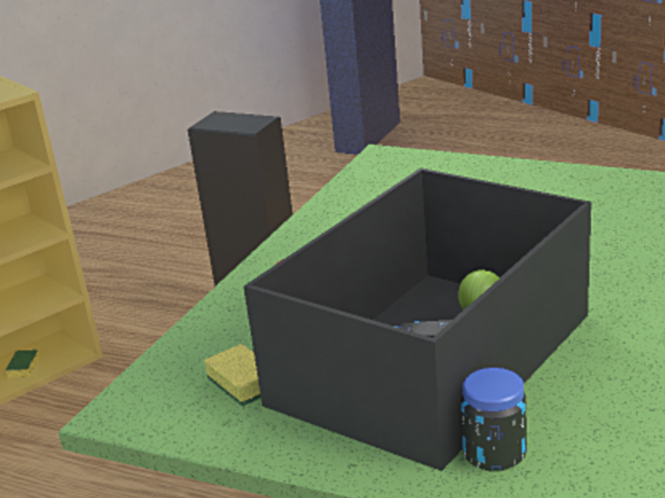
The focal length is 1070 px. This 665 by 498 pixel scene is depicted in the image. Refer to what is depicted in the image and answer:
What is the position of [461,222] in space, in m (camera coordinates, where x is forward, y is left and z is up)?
(1.491, -0.180, 0.037)

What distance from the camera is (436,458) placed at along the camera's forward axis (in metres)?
1.168

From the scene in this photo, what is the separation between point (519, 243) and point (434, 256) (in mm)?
149

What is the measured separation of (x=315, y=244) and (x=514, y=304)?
0.260 meters

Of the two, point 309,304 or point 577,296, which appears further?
point 577,296

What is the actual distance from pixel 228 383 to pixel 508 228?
1.415 ft

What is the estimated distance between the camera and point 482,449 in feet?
3.757

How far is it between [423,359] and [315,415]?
0.204 metres

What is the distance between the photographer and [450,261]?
153.3 cm

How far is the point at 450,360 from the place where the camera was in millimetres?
1132

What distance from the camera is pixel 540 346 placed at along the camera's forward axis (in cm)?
132.2

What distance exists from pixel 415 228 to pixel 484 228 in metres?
0.102

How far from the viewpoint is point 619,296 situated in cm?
147.1

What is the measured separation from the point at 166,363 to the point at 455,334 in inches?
18.31

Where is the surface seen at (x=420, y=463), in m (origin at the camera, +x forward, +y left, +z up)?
(1.187, -0.098, -0.240)

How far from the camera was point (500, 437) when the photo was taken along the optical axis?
1133mm

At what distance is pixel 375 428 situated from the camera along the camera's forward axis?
1.208 m

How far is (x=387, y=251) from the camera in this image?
57.79 inches

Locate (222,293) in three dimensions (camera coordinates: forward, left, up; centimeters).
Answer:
(158.8, 16.2, -6.5)
